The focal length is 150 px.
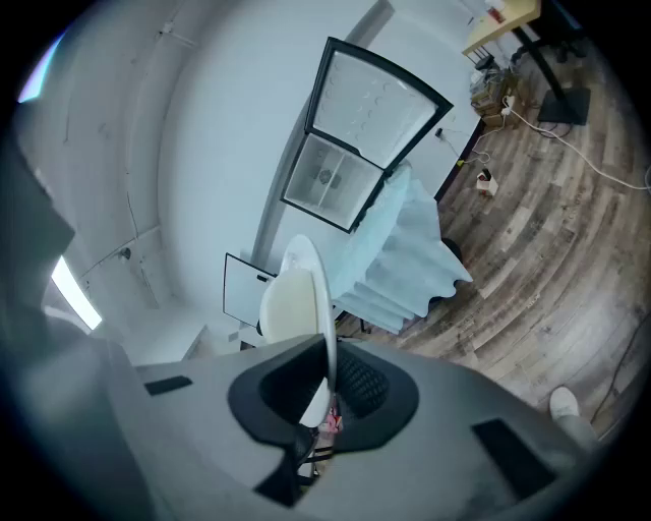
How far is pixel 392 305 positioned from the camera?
636mm

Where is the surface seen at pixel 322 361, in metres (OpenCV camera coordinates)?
(-0.002, 0.073, 0.097)

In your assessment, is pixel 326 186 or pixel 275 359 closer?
pixel 275 359

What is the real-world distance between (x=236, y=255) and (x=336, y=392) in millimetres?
1893

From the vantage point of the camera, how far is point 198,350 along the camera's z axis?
242.4cm

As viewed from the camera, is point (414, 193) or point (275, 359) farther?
point (414, 193)

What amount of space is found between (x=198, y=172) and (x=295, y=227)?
1.179m

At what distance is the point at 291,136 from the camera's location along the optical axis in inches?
39.23

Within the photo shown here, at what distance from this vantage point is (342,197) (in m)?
0.970

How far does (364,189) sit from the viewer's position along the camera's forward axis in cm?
86.3

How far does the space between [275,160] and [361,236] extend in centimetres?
97.4

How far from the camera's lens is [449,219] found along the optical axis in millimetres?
1057

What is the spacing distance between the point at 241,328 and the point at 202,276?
1.237 m

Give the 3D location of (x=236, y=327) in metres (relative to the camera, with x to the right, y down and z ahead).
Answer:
(-1.726, 1.312, 2.561)

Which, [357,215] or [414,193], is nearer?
[414,193]

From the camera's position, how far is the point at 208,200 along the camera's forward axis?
1321 mm

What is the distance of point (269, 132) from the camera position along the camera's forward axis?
97.4 cm

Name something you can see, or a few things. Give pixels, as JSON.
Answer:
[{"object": "plate", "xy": [321, 295]}, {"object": "glass-door fridge", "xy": [362, 132]}]
